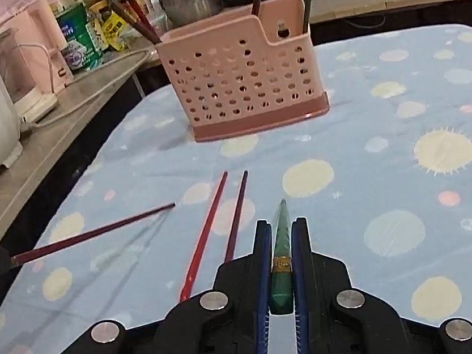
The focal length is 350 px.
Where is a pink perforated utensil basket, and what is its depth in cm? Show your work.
Location: (241, 72)
Edge pixels: (174, 89), (314, 51)
Apparent size = sqrt((314 - 174)^2 + (89 - 51)^2) = 145 px
Real size ≈ 18.1 cm
Depth = focal length * real size / apparent size = 350 * 18.1 / 145 = 43.7 cm
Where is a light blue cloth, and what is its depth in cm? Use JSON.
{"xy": [458, 193], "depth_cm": 27.2}
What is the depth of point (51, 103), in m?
0.62
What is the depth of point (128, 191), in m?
0.42
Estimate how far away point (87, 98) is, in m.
0.58
